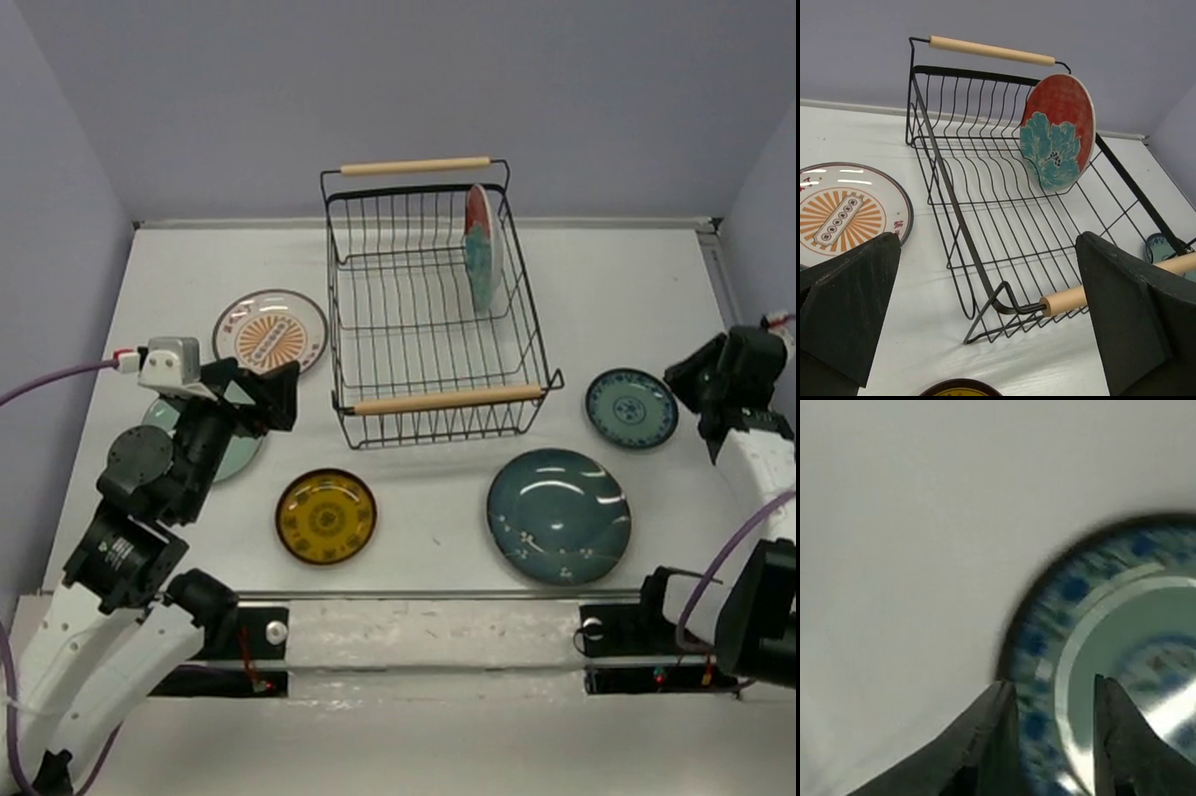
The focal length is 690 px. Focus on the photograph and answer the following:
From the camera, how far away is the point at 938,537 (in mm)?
337

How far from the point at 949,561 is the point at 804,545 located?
9.9 centimetres

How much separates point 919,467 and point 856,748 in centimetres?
14.7

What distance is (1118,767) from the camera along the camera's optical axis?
93mm

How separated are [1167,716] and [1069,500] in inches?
3.96

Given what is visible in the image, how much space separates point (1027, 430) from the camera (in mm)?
310

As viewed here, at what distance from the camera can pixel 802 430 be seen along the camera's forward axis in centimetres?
39.2

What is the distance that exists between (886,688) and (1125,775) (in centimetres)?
27.5

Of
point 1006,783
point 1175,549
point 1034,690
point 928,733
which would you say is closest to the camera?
point 1006,783

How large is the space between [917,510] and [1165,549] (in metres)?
0.132

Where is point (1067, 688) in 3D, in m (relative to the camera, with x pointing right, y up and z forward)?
(0.030, -0.039, 0.291)

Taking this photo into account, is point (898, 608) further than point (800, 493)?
No

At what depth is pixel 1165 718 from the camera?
26.7 cm

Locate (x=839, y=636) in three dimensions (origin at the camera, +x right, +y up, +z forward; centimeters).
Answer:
(-8.2, -2.0, 37.3)

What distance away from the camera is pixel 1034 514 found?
307mm

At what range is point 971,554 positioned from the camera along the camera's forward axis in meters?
0.326

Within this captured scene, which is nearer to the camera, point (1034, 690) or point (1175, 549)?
point (1175, 549)

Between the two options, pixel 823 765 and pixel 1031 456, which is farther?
pixel 823 765

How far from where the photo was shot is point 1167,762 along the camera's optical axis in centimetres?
9.4

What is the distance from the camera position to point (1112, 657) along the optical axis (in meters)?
0.280

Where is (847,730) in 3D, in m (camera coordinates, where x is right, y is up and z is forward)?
(-0.077, -0.069, 0.368)

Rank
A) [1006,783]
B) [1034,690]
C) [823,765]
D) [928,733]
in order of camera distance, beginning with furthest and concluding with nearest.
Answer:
[823,765] → [928,733] → [1034,690] → [1006,783]

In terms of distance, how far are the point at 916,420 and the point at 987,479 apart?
0.054m
